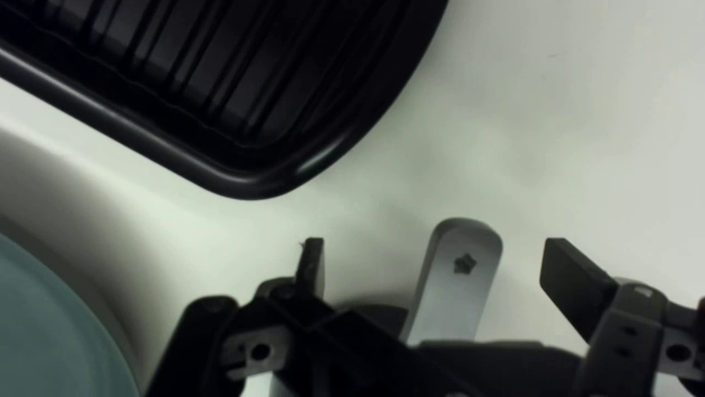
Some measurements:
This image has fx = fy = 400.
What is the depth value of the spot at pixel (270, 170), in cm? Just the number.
16.5
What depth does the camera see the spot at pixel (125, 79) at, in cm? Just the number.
16.7
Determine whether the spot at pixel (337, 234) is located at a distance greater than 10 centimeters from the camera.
Yes.
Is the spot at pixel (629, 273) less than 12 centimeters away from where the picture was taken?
No.
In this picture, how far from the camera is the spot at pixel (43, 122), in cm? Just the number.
17.4
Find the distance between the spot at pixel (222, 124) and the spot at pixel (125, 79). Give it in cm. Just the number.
4.1
